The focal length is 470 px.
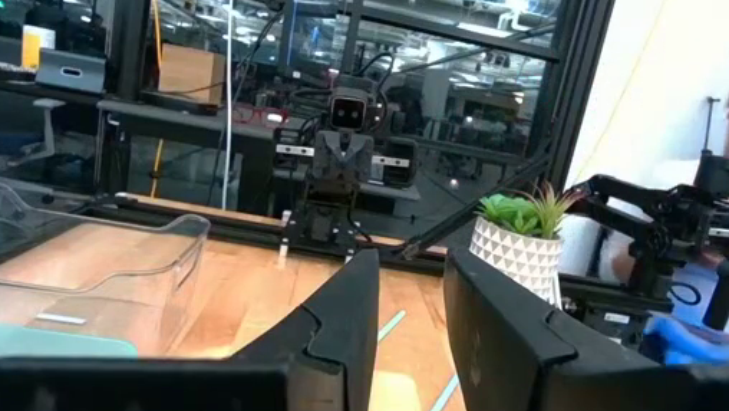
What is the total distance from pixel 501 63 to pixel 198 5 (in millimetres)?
2757

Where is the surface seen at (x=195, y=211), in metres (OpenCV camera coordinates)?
(-0.304, 0.011, 0.842)

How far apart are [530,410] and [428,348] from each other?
0.50 metres

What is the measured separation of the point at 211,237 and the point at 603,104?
2.246 feet

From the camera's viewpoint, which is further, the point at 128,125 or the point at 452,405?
the point at 128,125

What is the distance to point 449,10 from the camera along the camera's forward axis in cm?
354.2

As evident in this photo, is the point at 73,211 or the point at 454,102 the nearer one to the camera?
the point at 73,211

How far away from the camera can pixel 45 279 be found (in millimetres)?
528

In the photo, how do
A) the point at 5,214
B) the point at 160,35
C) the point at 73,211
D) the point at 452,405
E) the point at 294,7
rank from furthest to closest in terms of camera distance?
the point at 160,35
the point at 294,7
the point at 73,211
the point at 5,214
the point at 452,405

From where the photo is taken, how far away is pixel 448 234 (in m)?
0.78

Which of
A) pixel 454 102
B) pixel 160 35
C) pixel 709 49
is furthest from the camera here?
pixel 454 102

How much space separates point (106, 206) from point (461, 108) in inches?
126.41

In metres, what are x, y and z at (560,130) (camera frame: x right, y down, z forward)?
(0.313, -0.120, 0.731)

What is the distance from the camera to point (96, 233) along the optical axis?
2.235ft

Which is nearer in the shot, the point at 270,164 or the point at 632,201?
the point at 632,201

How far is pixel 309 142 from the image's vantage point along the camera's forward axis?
61.4 cm

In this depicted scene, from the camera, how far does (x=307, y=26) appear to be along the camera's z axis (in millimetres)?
1107

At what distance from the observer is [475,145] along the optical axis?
12.198 ft

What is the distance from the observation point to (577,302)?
2.660ft

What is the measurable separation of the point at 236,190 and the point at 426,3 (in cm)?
294.2

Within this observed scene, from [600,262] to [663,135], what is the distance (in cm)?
25.5

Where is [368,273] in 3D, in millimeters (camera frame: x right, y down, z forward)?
(1, 13, 90)

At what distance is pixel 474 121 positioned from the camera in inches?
144.43
